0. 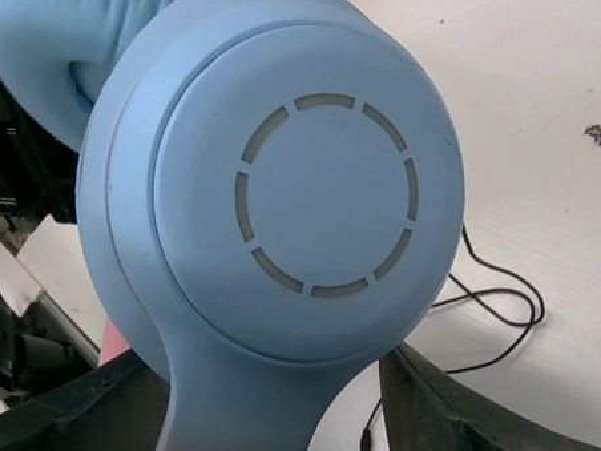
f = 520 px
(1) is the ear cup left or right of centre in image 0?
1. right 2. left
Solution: 2. left
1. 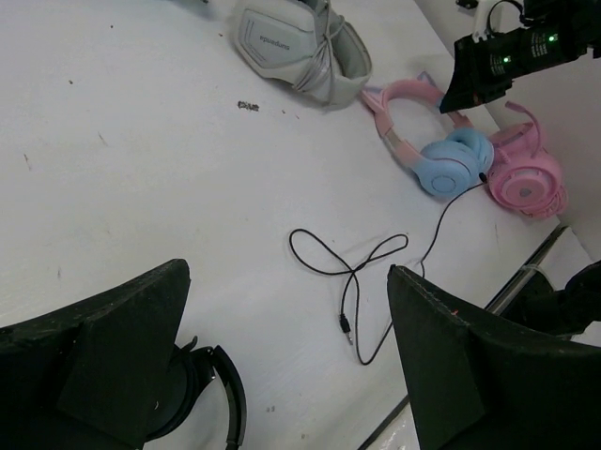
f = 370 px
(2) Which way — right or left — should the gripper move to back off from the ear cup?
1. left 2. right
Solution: 1. left
